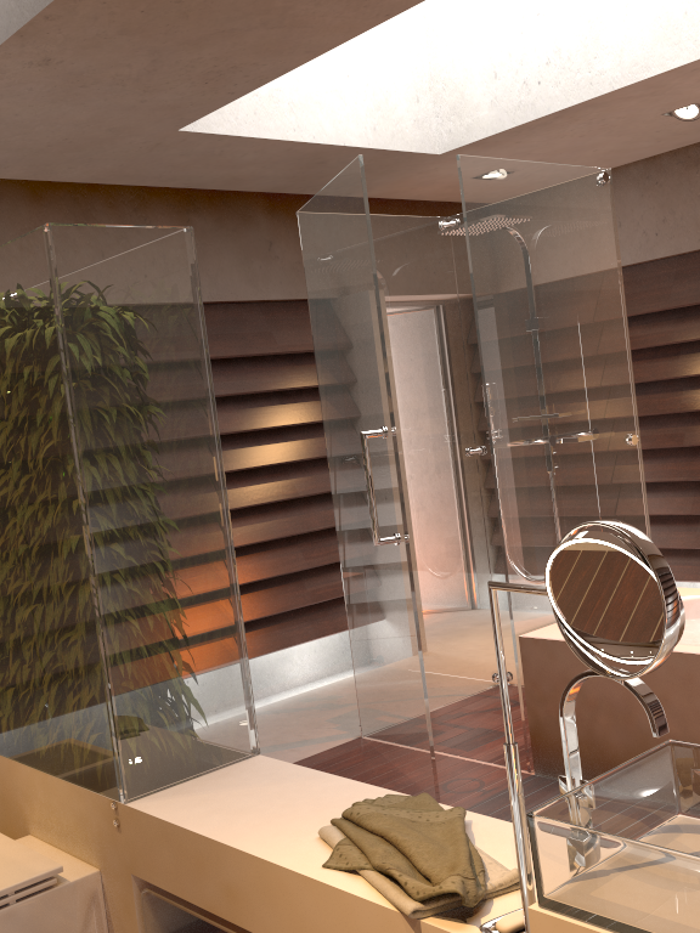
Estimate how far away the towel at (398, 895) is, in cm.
178.2
